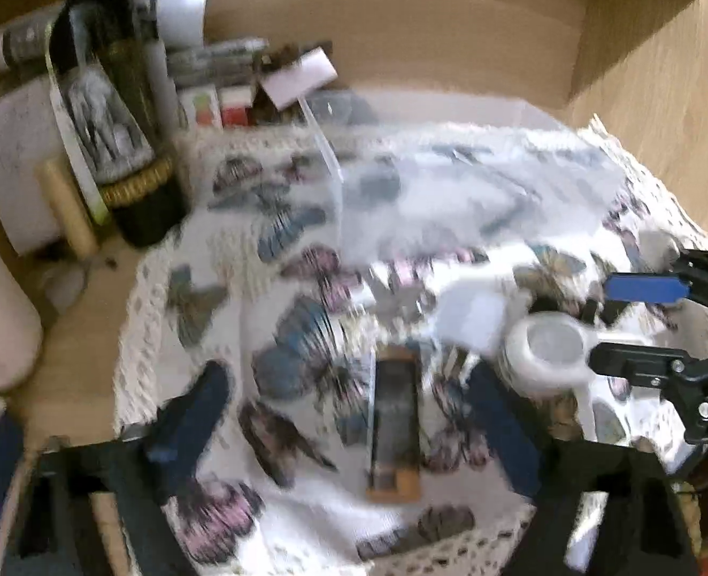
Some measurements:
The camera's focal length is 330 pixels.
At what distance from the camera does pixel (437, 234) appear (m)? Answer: 0.208
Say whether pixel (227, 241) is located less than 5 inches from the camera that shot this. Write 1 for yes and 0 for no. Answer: 0
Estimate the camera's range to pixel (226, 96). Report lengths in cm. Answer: 24.0
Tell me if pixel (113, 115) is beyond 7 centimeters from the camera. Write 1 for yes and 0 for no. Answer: 1
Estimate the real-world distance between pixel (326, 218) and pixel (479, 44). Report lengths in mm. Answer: 355
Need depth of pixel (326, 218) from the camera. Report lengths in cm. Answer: 24.6
